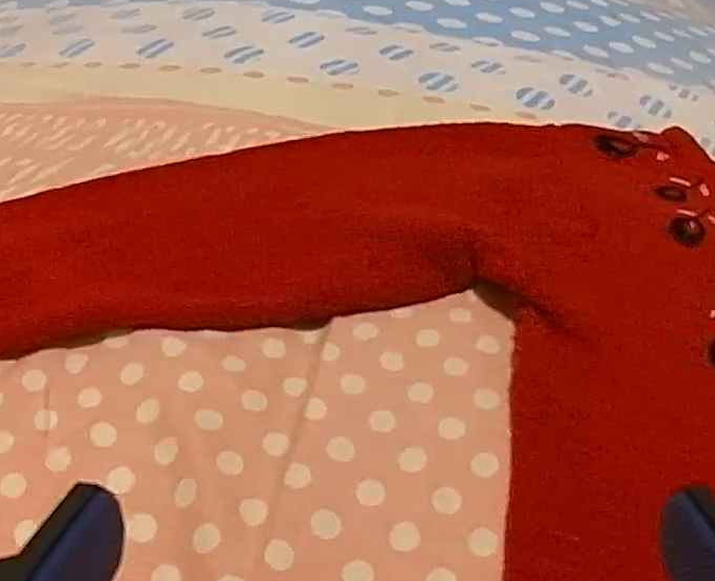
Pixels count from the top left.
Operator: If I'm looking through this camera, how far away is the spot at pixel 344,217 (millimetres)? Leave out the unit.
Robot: 298
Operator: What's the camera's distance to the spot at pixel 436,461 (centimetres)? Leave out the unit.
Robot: 20.9
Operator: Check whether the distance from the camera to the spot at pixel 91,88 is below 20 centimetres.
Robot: No.
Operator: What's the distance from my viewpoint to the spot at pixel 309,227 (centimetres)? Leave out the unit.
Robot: 29.2
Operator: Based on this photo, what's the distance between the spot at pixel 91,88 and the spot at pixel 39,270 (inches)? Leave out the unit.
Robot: 8.2
